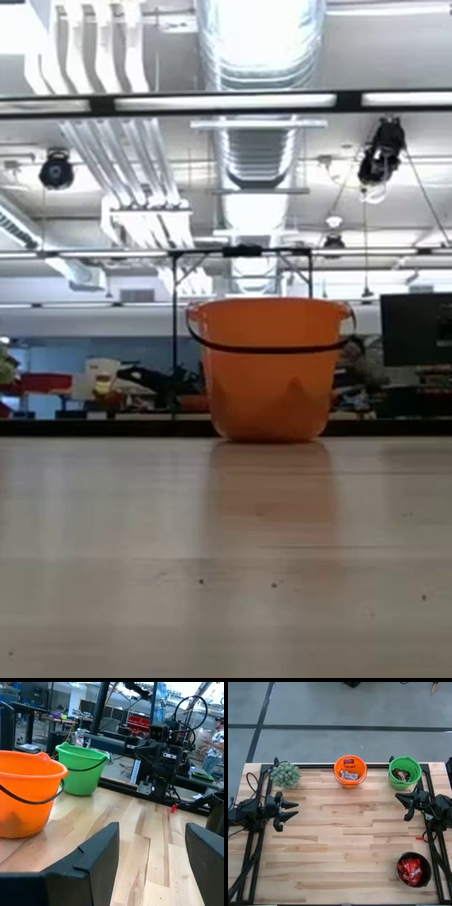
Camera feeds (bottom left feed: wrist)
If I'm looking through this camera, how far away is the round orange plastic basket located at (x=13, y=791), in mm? Approximately 326 millimetres.
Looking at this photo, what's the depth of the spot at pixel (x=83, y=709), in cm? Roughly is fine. Approximately 456 centimetres.
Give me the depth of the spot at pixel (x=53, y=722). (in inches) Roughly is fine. Approximately 184 inches.
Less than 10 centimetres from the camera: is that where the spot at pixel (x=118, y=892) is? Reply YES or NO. NO.
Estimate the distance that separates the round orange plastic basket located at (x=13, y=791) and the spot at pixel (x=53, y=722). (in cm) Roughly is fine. Approximately 476 centimetres.
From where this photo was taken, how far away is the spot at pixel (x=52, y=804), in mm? Approximately 406 millimetres.
